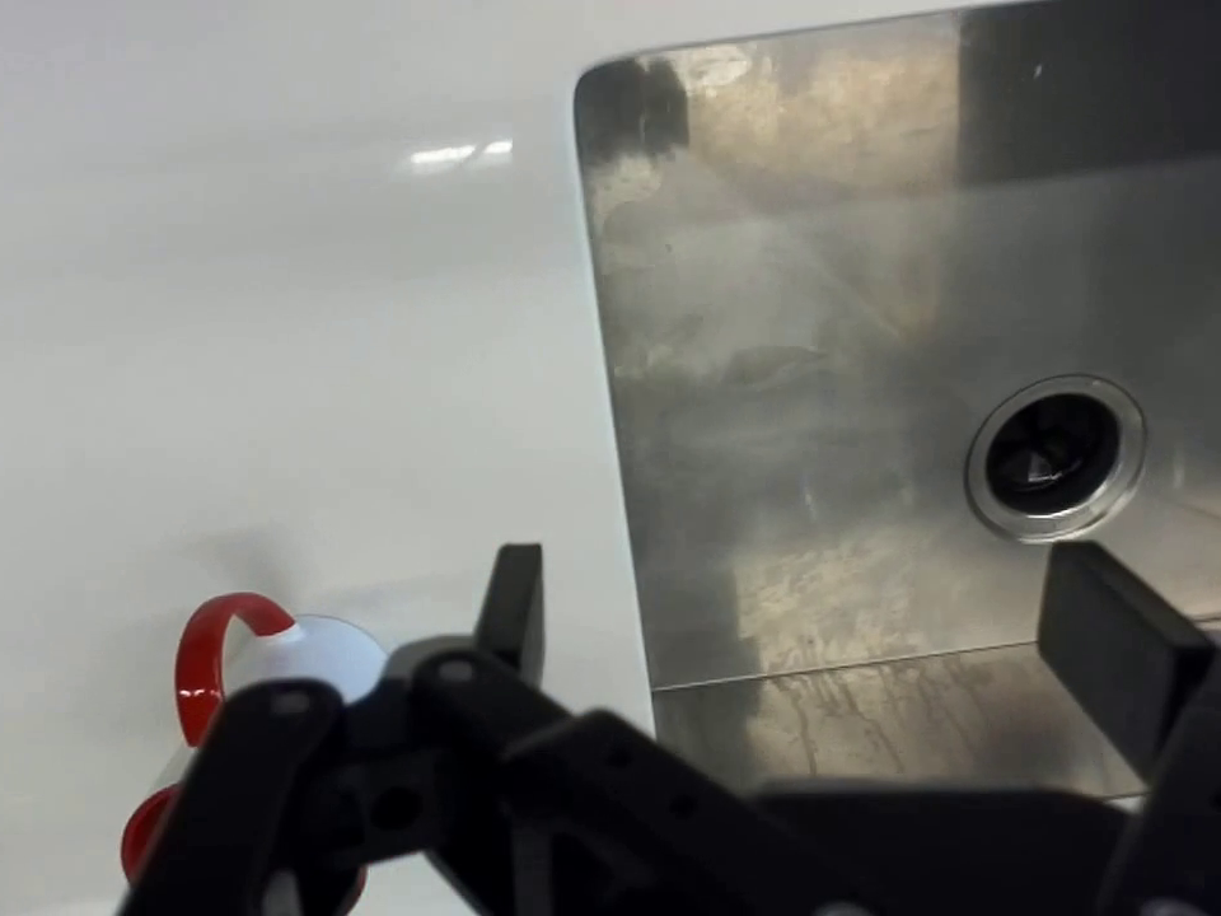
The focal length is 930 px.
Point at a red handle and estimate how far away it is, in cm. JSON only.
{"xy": [199, 663], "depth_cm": 33.3}
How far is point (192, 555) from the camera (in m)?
0.41
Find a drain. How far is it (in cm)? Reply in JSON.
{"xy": [1057, 449], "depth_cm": 61.8}
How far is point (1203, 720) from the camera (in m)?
0.10
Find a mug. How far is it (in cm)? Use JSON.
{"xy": [305, 646], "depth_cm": 43.1}
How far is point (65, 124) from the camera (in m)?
0.33
